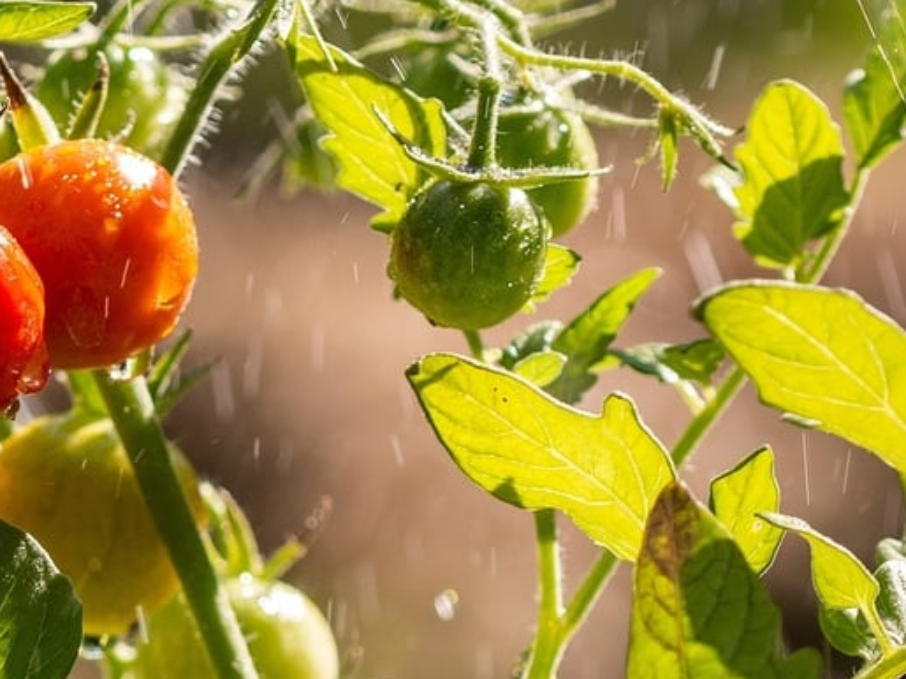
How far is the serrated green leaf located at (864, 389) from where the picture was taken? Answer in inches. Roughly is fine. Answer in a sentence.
From the lens, the serrated green leaf located at (864, 389) is about 14in away.
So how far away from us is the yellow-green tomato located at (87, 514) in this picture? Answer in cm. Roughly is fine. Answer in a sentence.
The distance from the camera to the yellow-green tomato located at (87, 514) is 48cm.
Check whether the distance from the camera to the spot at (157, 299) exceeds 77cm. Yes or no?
no
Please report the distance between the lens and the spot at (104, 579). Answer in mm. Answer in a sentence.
From where the picture was taken, the spot at (104, 579) is about 488mm away.
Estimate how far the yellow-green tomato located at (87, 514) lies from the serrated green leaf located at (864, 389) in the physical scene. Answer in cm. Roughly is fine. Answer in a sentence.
Taking depth into account, the serrated green leaf located at (864, 389) and the yellow-green tomato located at (87, 514) are 17cm apart.
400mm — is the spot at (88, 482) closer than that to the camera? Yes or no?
no
